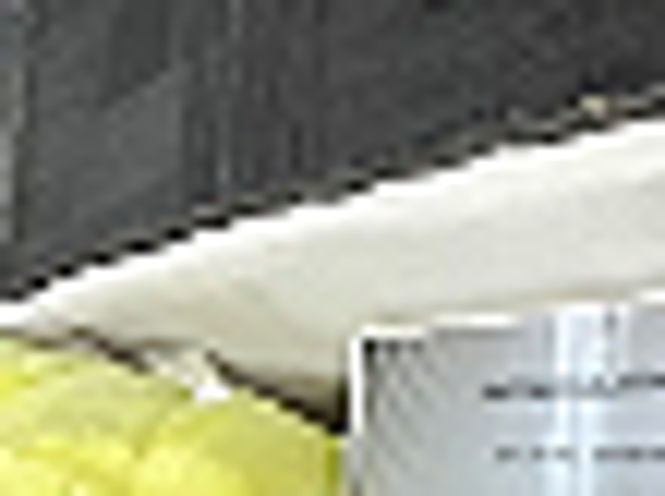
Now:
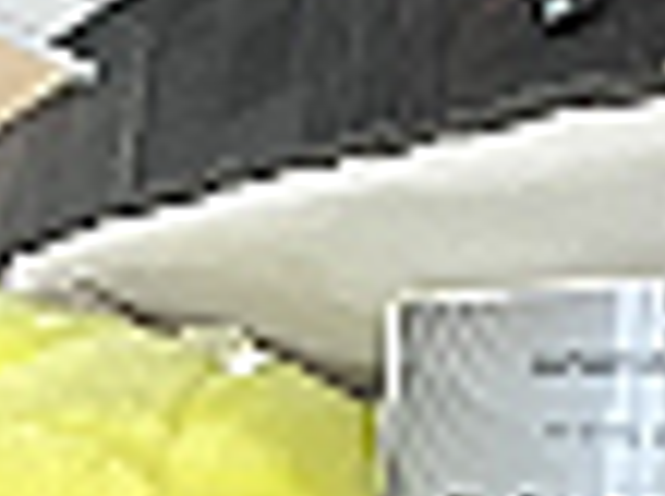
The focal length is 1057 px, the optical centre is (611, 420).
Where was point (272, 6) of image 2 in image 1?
out of view
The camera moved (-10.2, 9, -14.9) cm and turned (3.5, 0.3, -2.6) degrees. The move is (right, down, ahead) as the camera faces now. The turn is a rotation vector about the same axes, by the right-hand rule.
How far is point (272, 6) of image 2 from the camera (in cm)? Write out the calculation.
In image 1: out of view, so can't triangulate
Depth ≈ 175.1 cm
